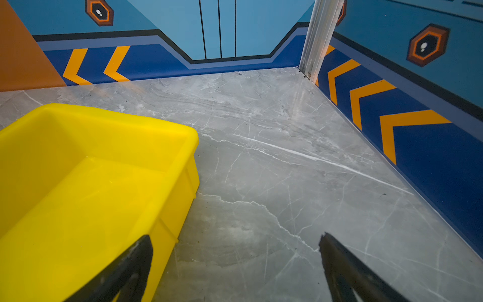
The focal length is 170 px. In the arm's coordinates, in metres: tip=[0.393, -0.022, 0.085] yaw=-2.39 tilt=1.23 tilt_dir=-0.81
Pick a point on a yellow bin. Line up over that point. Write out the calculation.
Yellow bin: pixel (99, 180)
Spot straight below the gripper: (234, 271)
Error right in the picture ~ -0.161 m
Error up in the picture ~ 0.084 m
Picture right, in the arm's axes = (cos(yaw), sin(yaw)) = (cos(-2.39), sin(-2.39)) = (-0.731, -0.683)
Picture up, in the arm's axes = (-sin(yaw), cos(yaw)) = (0.683, -0.731)
Move = error right * picture right + error up * picture up = -0.161 * (-0.731, -0.683) + 0.084 * (0.683, -0.731) = (0.175, 0.049) m
Goal = tip + move = (0.393, -0.022) + (0.175, 0.049) = (0.568, 0.027) m
Length of the move = sqrt(0.175**2 + 0.049**2) = 0.182 m
Already lined up (within 0.02 m)? 0.182 >= 0.02, so no
